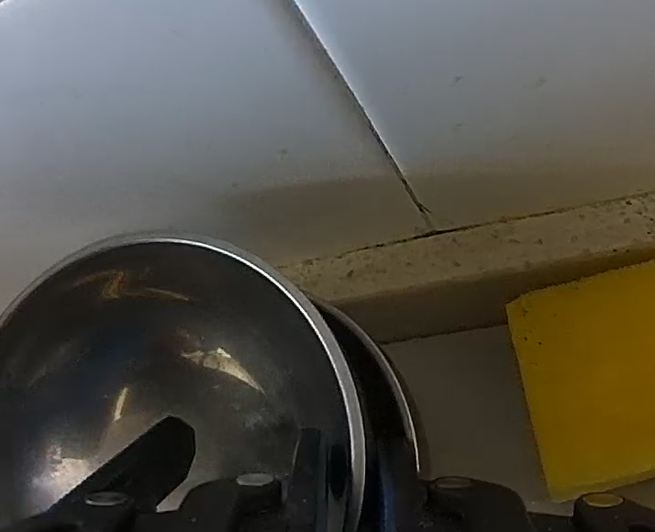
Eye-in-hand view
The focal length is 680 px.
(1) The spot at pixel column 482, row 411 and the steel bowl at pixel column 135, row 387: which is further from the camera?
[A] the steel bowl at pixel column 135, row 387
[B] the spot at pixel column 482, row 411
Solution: [B] the spot at pixel column 482, row 411
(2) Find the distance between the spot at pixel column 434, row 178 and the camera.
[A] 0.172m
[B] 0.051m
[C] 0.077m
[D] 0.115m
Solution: [A] 0.172m
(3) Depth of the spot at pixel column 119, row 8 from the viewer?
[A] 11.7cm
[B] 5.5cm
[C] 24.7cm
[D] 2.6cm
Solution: [A] 11.7cm
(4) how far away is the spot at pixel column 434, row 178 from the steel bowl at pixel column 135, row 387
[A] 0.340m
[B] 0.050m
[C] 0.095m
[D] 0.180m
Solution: [C] 0.095m
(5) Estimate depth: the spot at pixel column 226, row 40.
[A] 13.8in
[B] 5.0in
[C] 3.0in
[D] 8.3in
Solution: [B] 5.0in
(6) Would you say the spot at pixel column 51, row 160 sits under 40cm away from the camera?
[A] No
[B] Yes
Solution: [B] Yes
